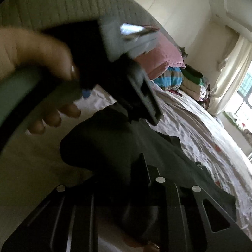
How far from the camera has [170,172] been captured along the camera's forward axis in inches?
6.27

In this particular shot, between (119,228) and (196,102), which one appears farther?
(196,102)

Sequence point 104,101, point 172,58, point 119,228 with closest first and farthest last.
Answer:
point 119,228
point 104,101
point 172,58

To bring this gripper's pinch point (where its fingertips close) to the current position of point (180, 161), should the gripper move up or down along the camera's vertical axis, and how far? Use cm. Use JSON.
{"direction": "down", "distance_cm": 2.7}

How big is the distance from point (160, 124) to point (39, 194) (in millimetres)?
308

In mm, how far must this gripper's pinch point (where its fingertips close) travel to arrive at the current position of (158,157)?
65

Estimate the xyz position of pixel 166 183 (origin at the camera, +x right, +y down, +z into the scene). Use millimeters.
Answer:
(28, 39, 72)

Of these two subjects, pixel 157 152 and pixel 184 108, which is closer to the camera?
pixel 157 152

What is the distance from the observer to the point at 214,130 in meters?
0.74

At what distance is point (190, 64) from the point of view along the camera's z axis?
2104mm

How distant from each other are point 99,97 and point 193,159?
287 mm

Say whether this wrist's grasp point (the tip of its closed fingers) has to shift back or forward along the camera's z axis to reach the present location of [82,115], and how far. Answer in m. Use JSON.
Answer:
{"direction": "forward", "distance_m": 0.081}

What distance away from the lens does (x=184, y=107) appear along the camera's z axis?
0.52 metres

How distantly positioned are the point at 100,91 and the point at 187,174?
0.925 ft

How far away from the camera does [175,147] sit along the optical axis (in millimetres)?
231

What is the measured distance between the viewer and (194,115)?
50.1 cm

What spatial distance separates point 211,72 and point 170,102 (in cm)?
234.1

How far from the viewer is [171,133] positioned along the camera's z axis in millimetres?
308

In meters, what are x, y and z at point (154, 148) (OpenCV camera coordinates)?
(0.046, 0.036, 0.187)

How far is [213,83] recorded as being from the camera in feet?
6.17

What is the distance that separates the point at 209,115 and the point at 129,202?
146.2 centimetres

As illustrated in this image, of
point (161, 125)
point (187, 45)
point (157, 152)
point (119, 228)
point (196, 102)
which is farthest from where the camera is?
point (187, 45)

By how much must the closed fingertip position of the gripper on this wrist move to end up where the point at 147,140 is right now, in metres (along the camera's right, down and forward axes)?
(0.031, -0.014, 0.062)

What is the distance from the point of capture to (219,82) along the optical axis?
1781mm

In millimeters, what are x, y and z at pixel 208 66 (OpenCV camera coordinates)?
(1765, -1306, 1864)

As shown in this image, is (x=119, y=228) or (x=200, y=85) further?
(x=200, y=85)

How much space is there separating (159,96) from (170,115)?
13.6cm
